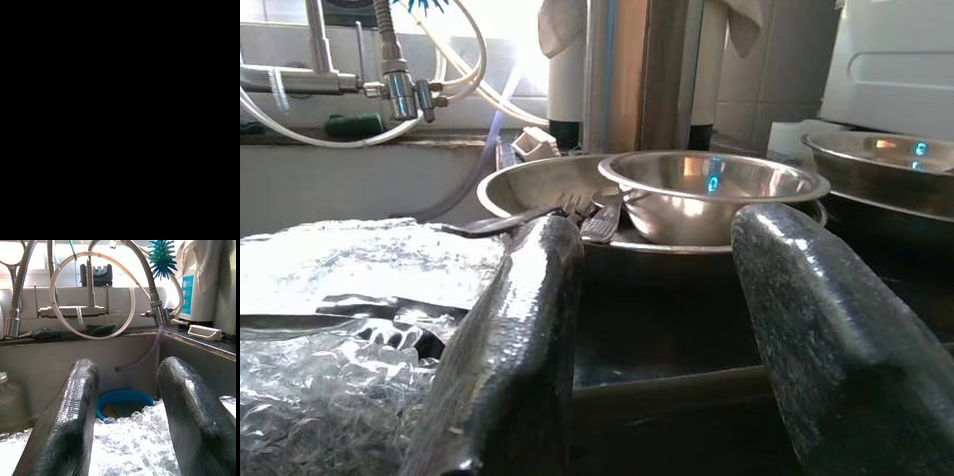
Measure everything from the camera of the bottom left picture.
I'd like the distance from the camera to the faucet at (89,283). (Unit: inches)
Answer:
about 20.0 inches
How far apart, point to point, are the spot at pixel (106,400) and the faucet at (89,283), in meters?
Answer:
about 0.320 meters
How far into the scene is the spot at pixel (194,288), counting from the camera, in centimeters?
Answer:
about 50.7 centimeters
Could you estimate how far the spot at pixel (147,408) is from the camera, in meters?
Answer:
about 0.147 meters
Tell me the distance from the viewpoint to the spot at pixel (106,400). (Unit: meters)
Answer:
about 0.565 meters
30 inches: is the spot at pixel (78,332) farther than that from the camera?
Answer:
no
